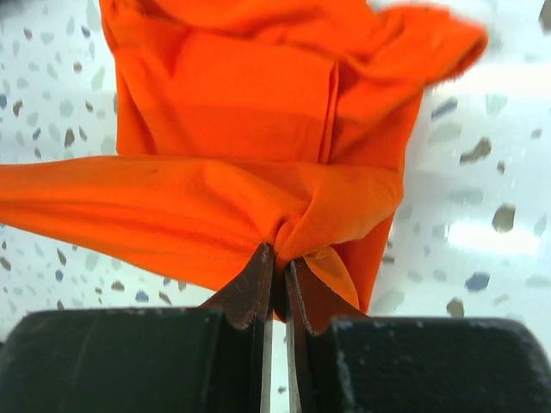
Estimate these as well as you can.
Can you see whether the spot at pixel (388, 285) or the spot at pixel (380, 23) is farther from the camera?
The spot at pixel (388, 285)
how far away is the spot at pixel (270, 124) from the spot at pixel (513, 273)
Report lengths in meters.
0.190 m
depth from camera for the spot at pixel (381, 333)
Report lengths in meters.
0.032 m
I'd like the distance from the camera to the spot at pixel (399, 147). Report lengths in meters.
0.211 m
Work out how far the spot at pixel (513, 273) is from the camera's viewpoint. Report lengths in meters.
0.219 m
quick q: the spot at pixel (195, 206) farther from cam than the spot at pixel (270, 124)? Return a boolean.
False
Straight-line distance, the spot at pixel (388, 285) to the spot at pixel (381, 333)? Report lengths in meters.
0.234 m
